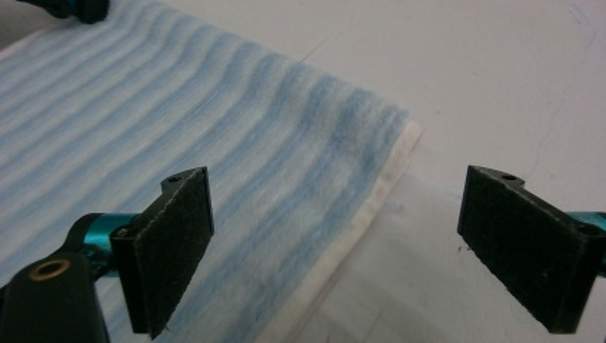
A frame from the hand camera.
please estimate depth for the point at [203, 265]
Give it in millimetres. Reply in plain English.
From where the picture was taken, the point at [203, 265] is about 128 millimetres away.
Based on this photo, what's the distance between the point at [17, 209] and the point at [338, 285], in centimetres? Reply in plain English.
The 3D distance between the point at [17, 209] and the point at [338, 285] comes to 15.5 centimetres.
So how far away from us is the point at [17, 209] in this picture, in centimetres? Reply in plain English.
Seen from the camera, the point at [17, 209] lies at a depth of 14.8 centimetres.
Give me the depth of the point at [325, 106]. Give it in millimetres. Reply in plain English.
The point at [325, 106] is at a depth of 165 millimetres.
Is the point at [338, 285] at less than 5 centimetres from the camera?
no
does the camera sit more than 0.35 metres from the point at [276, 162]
no
